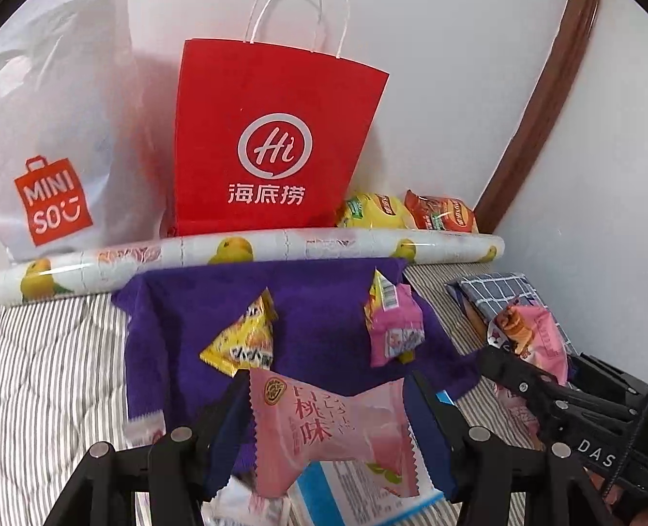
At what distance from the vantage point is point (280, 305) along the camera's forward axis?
341 mm

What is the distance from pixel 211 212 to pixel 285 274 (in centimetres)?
12.2

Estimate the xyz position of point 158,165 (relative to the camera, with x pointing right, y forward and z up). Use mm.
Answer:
(-212, 330, 133)

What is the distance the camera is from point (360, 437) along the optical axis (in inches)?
3.59

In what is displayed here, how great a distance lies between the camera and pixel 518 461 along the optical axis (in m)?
0.054

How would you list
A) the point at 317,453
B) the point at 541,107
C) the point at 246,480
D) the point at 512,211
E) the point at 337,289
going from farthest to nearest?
the point at 512,211, the point at 541,107, the point at 337,289, the point at 246,480, the point at 317,453

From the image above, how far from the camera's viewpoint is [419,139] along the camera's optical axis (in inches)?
20.38

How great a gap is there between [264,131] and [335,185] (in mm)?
123

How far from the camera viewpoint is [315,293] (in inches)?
14.56

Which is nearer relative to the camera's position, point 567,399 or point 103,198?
point 567,399

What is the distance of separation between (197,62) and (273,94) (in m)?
0.088

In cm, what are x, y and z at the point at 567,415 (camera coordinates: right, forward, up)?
(10.2, 8.0, -5.9)

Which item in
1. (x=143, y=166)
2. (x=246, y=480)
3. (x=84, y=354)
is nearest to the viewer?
(x=246, y=480)

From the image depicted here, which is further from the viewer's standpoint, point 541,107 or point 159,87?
point 541,107

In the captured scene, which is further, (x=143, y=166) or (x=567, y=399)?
(x=143, y=166)

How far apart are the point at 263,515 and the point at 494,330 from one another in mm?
198

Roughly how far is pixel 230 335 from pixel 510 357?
0.737 feet

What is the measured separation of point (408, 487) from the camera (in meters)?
0.084

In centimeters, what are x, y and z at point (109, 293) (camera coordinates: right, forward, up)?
(-25.8, 29.0, -2.8)

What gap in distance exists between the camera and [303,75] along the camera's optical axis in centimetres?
26.8

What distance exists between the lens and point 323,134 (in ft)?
1.072

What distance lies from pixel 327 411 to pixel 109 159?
297 mm

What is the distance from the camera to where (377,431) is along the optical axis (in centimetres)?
9.6
